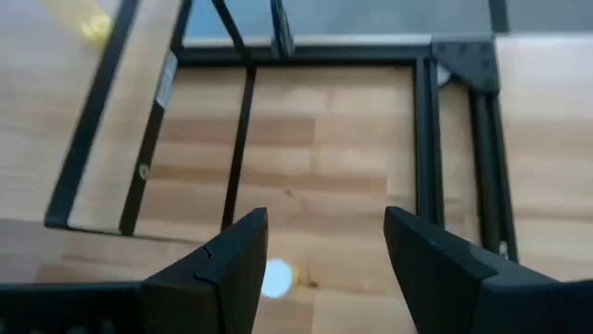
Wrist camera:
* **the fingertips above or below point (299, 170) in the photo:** below
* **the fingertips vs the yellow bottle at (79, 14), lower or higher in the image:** lower
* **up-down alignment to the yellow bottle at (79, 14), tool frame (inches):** 3.2 up
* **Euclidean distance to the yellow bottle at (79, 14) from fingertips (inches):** 9.0
